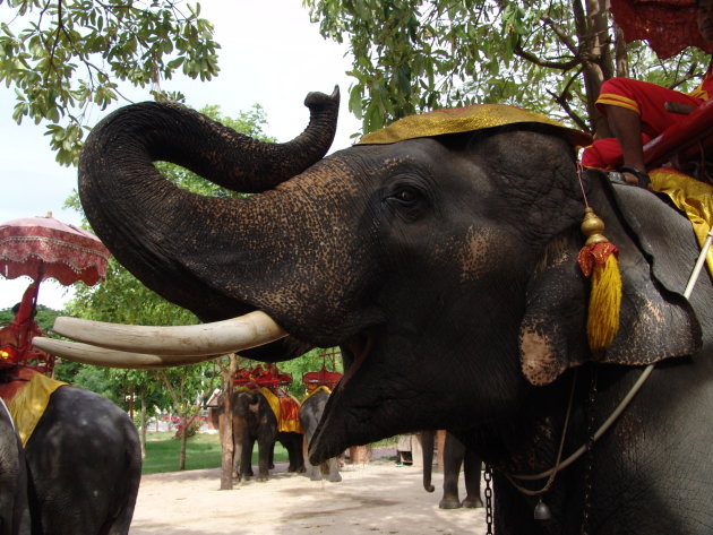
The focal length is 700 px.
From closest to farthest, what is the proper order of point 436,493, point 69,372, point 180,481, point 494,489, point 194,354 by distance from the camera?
point 194,354, point 494,489, point 436,493, point 180,481, point 69,372

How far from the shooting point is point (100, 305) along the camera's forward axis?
17.3 metres

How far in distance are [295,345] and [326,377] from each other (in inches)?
591

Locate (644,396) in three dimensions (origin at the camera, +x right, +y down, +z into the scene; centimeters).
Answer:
(63, 28, 154)

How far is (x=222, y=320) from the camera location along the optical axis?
1.45 metres

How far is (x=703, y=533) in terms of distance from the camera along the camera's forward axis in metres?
1.40

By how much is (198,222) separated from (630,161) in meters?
1.32

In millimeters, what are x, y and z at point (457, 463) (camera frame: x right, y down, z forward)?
(1429, 2761, 9906)

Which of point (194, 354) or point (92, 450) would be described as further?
point (92, 450)

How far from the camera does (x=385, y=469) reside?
1966 centimetres

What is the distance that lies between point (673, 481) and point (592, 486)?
0.58 ft

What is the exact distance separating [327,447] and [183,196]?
0.63 m

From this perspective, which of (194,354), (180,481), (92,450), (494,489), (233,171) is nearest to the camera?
(194,354)

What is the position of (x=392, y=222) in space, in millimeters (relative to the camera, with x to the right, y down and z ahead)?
(79, -100, 1558)

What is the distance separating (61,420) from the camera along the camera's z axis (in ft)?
17.7

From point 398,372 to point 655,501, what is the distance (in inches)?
23.3

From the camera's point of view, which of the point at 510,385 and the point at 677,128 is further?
the point at 677,128

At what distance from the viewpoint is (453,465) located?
996cm

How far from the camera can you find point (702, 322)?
1.61 m

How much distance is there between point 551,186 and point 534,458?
2.08 feet

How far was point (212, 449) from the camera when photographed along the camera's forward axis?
107 ft

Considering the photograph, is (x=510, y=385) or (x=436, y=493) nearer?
(x=510, y=385)

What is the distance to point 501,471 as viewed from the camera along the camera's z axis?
68.7 inches
